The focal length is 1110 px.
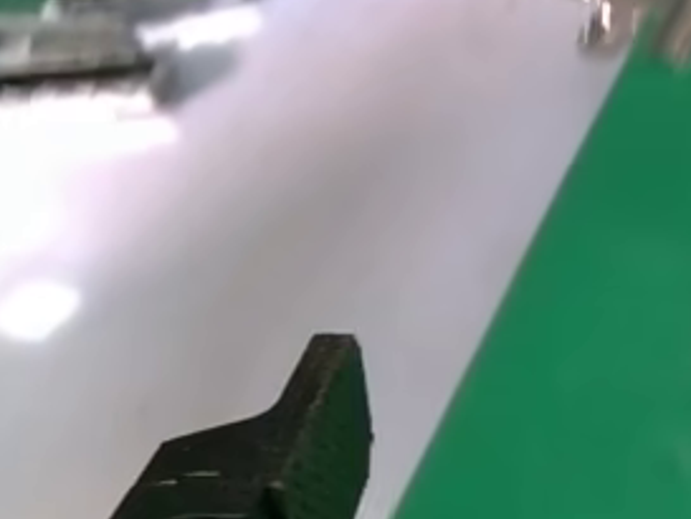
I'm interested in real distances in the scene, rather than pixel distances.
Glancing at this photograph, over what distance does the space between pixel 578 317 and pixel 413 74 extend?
0.878 ft

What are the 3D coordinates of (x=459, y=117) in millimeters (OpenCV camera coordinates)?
(54, -66, 517)

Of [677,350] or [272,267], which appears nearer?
[677,350]

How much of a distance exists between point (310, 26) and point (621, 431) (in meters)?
0.385

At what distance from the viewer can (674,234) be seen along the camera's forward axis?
1.028ft

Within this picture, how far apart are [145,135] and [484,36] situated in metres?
0.186

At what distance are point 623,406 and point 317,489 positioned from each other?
0.166 m

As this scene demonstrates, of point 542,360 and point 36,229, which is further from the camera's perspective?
point 36,229

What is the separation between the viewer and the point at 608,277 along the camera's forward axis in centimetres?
31.4

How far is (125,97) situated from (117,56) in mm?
27

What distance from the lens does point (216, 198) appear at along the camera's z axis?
55.8cm

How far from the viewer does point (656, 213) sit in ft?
1.054

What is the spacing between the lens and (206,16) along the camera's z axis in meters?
0.654

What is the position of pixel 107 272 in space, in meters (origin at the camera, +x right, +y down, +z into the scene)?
(-0.106, 0.007, 0.558)

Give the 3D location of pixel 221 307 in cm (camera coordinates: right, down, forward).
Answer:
(-5.0, 2.1, 50.8)

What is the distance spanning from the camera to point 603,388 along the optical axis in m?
0.293

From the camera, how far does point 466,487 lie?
0.292 meters

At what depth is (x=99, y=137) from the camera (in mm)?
625

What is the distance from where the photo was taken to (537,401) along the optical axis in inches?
11.78

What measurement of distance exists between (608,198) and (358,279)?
168 millimetres
